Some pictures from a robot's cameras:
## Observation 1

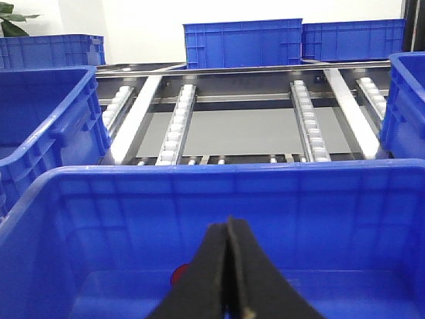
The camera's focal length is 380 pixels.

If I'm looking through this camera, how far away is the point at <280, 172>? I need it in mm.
approximately 406 millimetres
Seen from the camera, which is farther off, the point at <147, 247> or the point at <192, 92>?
the point at <192, 92>
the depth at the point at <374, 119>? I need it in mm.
approximately 870 millimetres
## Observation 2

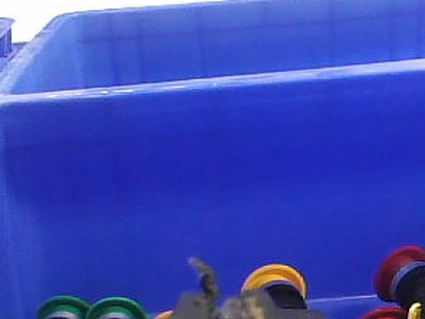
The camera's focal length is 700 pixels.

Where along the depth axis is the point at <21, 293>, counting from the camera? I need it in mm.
approximately 431 millimetres
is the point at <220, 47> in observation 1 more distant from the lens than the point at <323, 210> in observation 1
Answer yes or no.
yes
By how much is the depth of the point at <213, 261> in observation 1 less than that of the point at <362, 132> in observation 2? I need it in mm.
345 millimetres
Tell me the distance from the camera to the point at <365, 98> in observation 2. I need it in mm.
approximately 426 millimetres
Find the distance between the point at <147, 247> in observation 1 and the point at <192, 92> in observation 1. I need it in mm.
approximately 619 millimetres
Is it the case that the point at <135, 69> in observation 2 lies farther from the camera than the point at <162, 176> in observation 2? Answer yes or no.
yes
